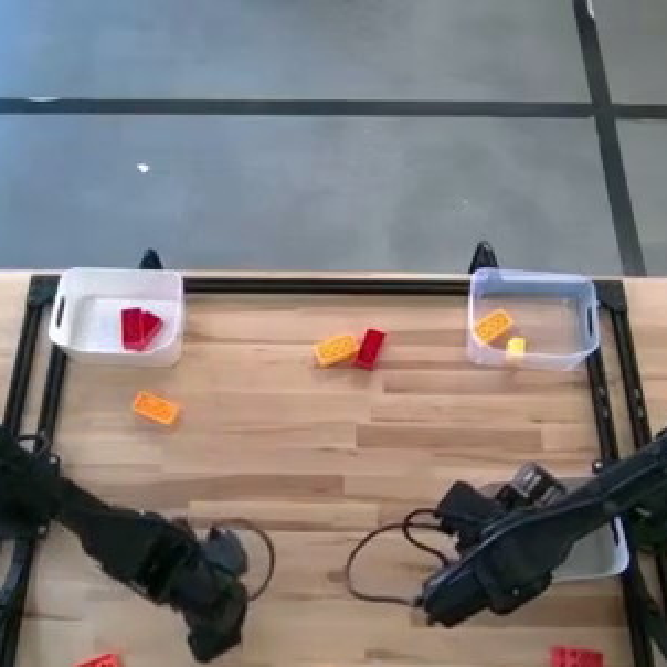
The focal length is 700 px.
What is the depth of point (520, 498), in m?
0.826
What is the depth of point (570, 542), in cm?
63.9
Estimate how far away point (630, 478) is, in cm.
63.6
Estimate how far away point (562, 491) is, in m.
0.807
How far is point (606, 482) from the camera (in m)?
0.643
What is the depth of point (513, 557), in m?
0.647
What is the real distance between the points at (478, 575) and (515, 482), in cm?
16.0
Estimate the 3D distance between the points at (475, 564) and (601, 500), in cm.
13.9
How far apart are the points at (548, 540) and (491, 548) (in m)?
0.052
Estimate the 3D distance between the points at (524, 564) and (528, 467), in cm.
19.6
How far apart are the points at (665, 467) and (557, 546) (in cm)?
11.9
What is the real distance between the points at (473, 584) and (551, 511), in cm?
11.5
